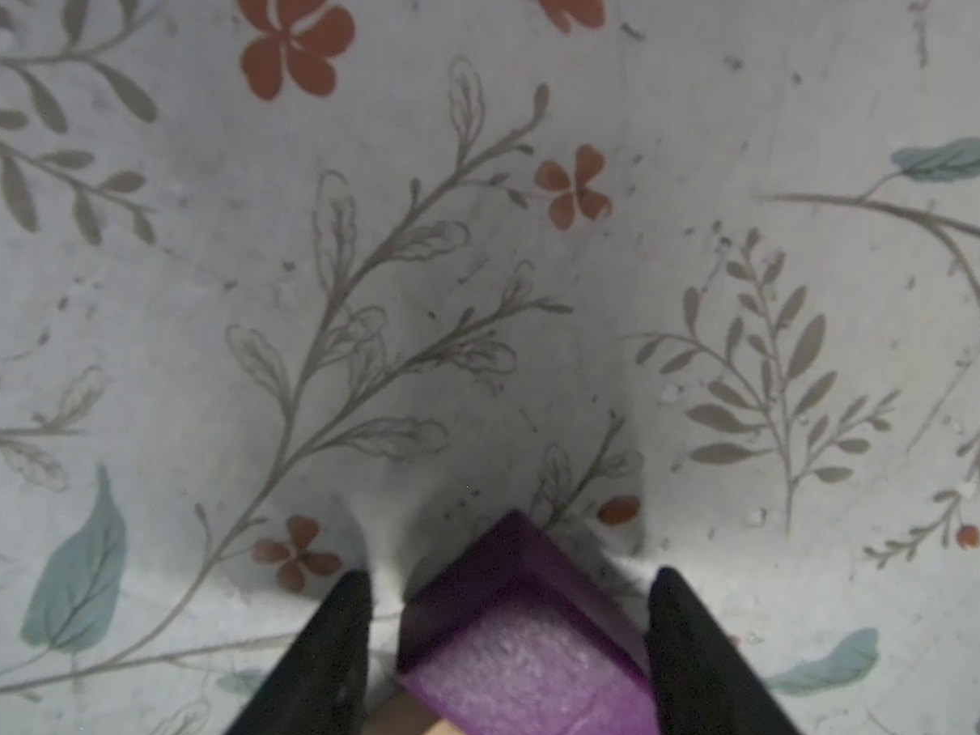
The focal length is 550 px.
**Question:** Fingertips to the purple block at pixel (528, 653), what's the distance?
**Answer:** Approximately 1.0 centimetres

